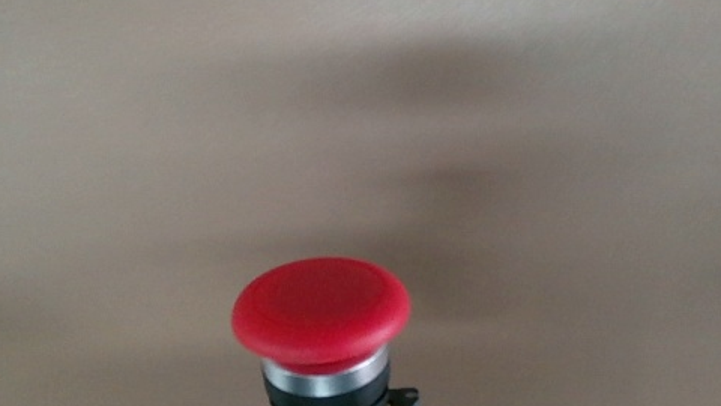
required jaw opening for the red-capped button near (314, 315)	38 millimeters
